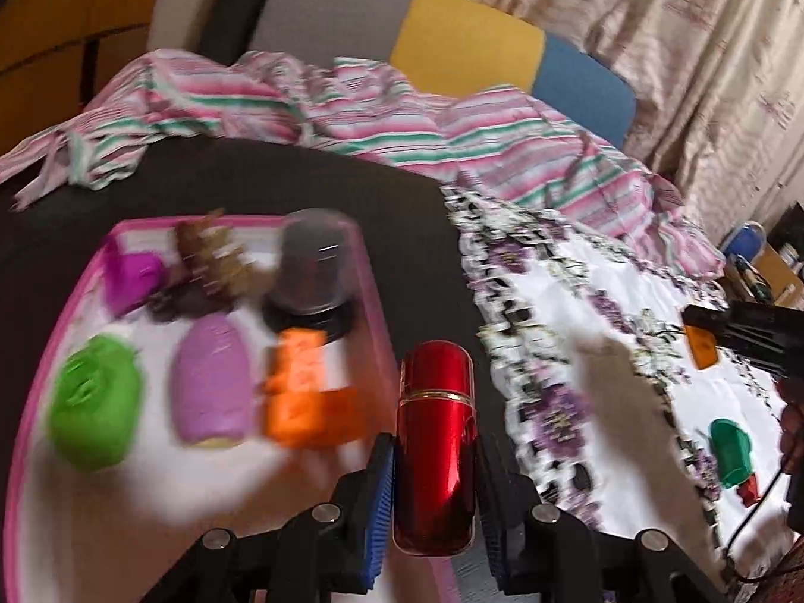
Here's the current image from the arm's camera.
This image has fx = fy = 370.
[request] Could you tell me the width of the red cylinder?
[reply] About 0.023 metres
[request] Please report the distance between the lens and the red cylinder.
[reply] About 0.098 metres
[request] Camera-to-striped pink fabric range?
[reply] About 0.660 metres
